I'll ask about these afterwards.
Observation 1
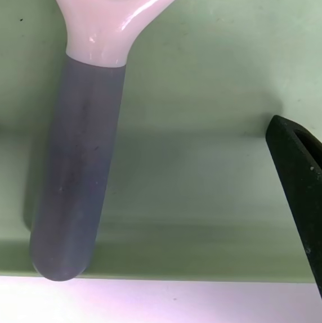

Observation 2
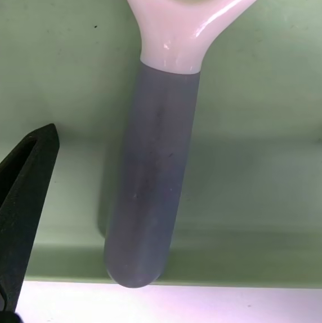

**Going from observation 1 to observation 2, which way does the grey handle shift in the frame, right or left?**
right

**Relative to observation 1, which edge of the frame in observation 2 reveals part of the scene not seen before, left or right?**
left

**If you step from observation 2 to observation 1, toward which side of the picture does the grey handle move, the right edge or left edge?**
left edge

